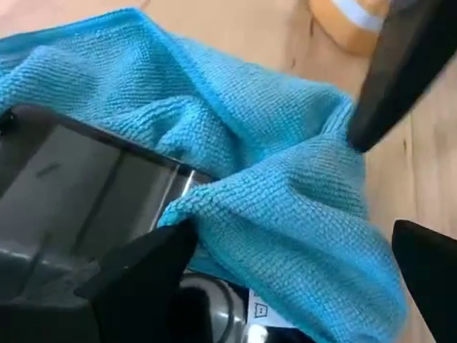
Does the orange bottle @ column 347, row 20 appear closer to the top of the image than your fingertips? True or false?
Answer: true
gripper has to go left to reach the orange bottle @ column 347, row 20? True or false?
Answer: false
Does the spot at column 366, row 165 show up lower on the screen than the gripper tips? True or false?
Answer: false
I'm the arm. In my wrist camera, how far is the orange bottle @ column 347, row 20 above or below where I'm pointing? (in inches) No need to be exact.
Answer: 3in up
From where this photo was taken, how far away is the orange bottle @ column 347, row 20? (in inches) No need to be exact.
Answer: approx. 8in
